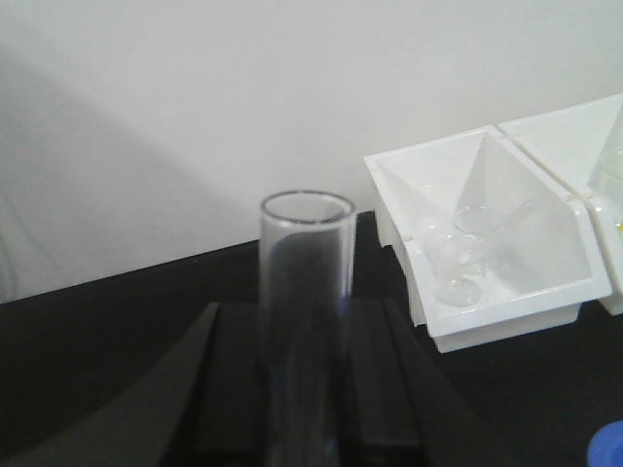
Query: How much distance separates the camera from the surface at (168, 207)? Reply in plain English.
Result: Measured from the camera, the surface at (168, 207) is 64.4 centimetres away.
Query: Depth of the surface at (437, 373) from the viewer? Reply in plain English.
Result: The surface at (437, 373) lies at roughly 8.6 centimetres from the camera.
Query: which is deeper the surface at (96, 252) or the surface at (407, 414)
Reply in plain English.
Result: Of the surface at (96, 252) and the surface at (407, 414), the one with the larger depth is the surface at (96, 252).
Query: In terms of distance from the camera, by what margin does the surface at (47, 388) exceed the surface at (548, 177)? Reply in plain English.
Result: The surface at (47, 388) is farther from the camera than the surface at (548, 177) by 8.1 centimetres.
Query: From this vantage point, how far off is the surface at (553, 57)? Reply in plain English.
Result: From the lens, the surface at (553, 57) is about 59.0 centimetres away.
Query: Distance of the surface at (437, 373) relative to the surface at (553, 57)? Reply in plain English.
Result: The surface at (553, 57) and the surface at (437, 373) sit about 61.6 centimetres from each other.
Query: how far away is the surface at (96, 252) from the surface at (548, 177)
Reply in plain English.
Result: The estimated distance from the surface at (96, 252) to the surface at (548, 177) is 56.5 centimetres.
